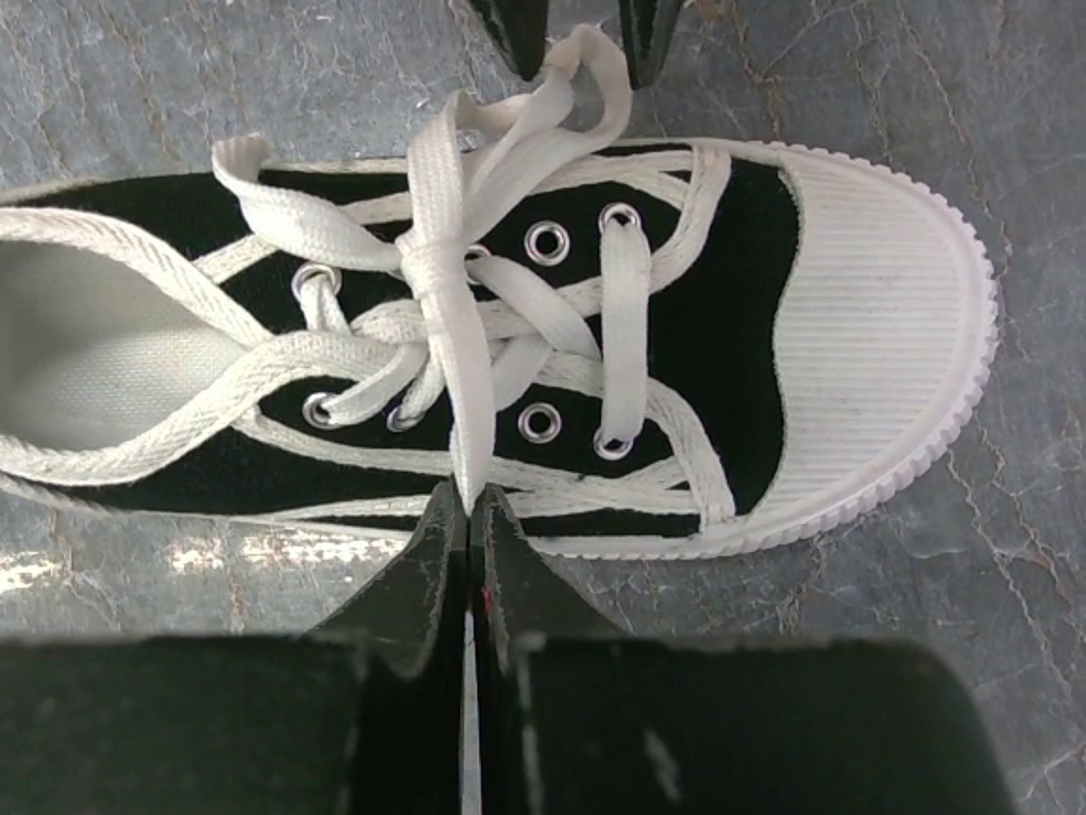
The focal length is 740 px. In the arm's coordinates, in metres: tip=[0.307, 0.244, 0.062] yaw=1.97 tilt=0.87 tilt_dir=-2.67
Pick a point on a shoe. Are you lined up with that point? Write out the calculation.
Shoe: pixel (98, 346)
Spot straight below the gripper: (490, 482)
Gap right in the image ≈ -0.090 m
Gap up in the image ≈ 0.036 m
Image right, in the arm's axes = (cos(yaw), sin(yaw)) = (cos(1.97), sin(1.97)) = (-0.389, 0.921)
Image up, in the arm's axes = (-sin(yaw), cos(yaw)) = (-0.921, -0.389)
Move = gap right × image right + gap up × image up = -0.090 × (-0.389, 0.921) + 0.036 × (-0.921, -0.389) = (0.002, -0.097) m
Target = tip + move = (0.307, 0.244) + (0.002, -0.097) = (0.309, 0.147) m
Length of the move = √(0.002² + (-0.097)²) = 0.097 m
Lined up (within 0.02 m)? 0.097 ≥ 0.02, so no
